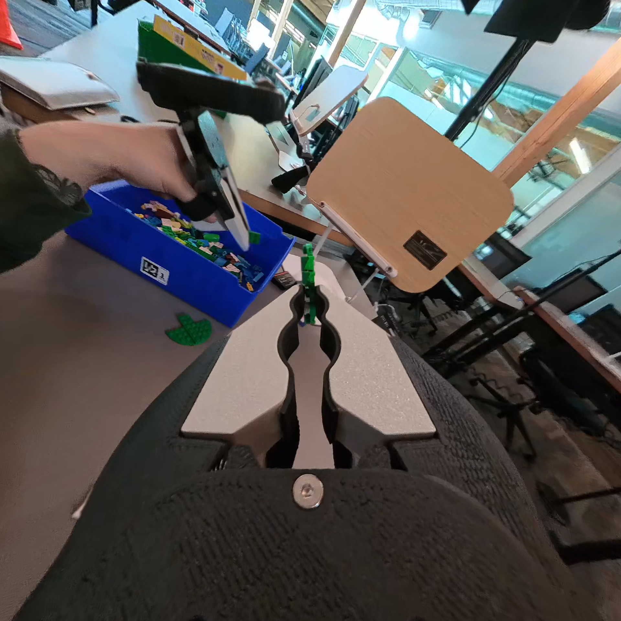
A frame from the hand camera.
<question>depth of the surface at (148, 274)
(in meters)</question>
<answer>approx. 0.377 metres</answer>
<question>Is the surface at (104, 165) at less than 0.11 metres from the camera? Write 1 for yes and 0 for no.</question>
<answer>0</answer>
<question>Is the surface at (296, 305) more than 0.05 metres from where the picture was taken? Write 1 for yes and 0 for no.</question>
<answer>1</answer>
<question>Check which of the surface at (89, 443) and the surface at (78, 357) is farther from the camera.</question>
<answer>the surface at (78, 357)</answer>
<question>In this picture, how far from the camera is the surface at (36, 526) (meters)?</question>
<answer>approx. 0.194 metres</answer>
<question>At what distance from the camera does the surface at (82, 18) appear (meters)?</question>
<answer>approx. 3.245 metres</answer>
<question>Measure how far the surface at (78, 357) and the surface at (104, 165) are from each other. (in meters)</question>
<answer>approx. 0.197 metres</answer>
